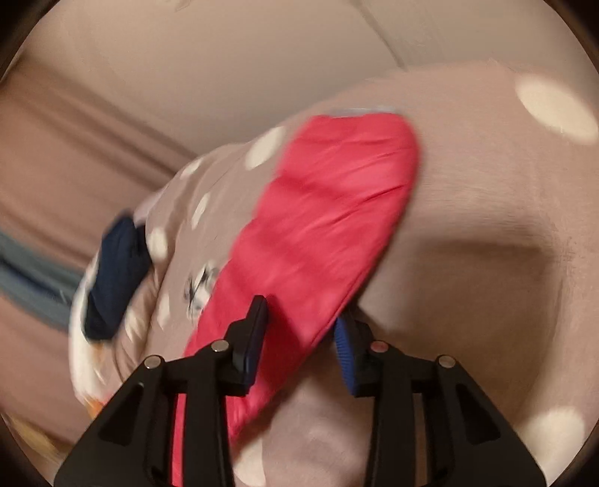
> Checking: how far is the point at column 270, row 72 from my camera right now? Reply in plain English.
The depth of the point at column 270, row 72 is 535 millimetres.
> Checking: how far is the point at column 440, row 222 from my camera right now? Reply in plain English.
The depth of the point at column 440, row 222 is 95 millimetres.
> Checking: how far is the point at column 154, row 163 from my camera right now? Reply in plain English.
The depth of the point at column 154, row 163 is 1037 millimetres.
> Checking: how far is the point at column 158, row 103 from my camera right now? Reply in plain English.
The depth of the point at column 158, row 103 is 750 millimetres.
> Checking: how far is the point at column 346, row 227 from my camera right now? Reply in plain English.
The depth of the point at column 346, row 227 is 114 millimetres.
